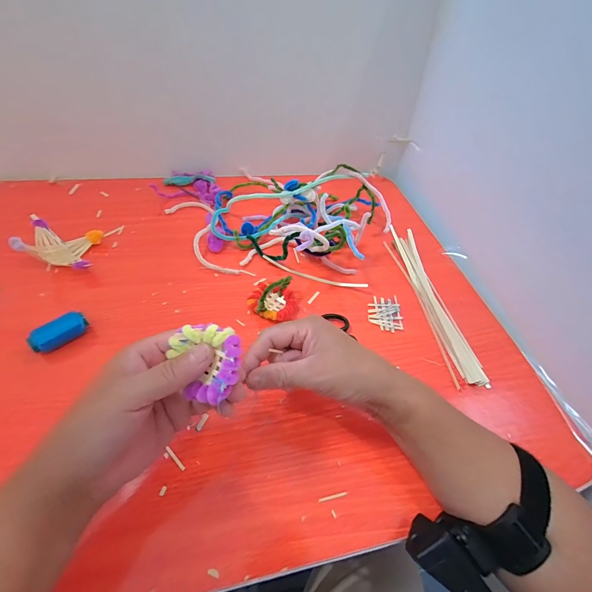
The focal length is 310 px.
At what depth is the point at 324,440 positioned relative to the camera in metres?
0.311

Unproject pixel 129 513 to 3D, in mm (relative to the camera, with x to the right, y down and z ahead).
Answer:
(-146, 191, 278)

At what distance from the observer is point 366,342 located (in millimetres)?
387

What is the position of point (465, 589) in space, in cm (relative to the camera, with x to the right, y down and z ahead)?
(12.4, 21.5, 23.1)

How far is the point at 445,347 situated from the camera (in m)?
0.386

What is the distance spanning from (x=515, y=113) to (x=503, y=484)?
0.385 m

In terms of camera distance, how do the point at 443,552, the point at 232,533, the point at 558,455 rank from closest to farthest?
the point at 443,552 < the point at 232,533 < the point at 558,455

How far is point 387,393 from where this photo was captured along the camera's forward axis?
0.252 m

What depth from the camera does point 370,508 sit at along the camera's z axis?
27.8 cm

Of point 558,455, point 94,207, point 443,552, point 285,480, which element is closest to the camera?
point 443,552

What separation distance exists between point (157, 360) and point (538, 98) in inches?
17.25

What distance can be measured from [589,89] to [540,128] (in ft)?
0.236

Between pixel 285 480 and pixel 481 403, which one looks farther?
pixel 481 403

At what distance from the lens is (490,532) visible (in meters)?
0.230

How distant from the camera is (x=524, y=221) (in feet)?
1.196

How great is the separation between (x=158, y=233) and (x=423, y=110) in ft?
1.680

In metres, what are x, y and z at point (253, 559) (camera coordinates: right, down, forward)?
(-0.033, 0.206, 0.248)

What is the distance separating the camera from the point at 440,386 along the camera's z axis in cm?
36.5

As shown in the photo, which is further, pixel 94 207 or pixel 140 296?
pixel 94 207

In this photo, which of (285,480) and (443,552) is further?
(285,480)

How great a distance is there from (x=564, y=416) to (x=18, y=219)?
0.778 meters

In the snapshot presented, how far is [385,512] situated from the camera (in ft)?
0.909

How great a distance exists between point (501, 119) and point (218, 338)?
431 mm
